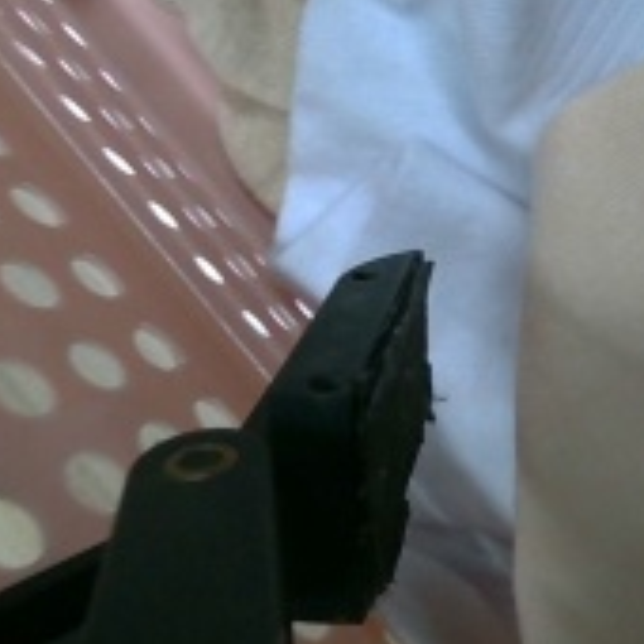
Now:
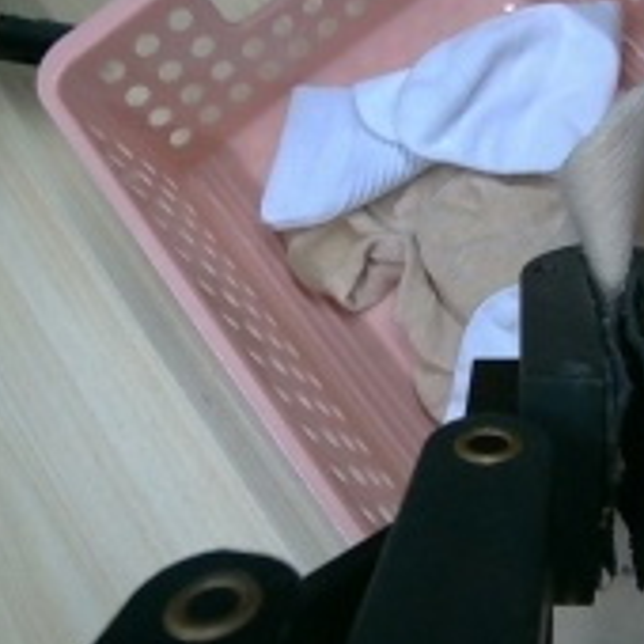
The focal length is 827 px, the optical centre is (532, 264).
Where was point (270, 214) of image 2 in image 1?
out of view
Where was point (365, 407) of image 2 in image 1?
[127, 184]
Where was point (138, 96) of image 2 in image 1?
out of view
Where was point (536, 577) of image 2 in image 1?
on the gripper
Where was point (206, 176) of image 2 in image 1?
out of view
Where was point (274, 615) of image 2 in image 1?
on the gripper
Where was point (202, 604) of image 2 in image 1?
on the gripper
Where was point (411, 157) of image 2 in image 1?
out of view
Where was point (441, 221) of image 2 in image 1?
out of view
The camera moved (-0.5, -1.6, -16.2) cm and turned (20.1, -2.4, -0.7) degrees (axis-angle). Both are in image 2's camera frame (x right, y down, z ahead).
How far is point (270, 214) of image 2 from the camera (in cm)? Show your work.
In image 1: out of view, so can't triangulate
Estimated depth ≈ 32.2 cm
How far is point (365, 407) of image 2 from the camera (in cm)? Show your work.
In image 1: (127, 184)
Lens distortion: small
Corrected for the turn = (127, 184) rotated by (-20.1, 2.4, 0.7) degrees = (158, 473)
Parallax in x = 158 − 365 = -207 px
Pixels from centre = 158 − 532 = -374 px
Depth = (focal length × move right − pixels from centre × move ahead) / parallax = (827 × (-0.5) − (-374) × (-16.2)) / (-207) = (-413.5 − 6058.8) / (-207) = -6472.3 / (-207) = 31.3 cm
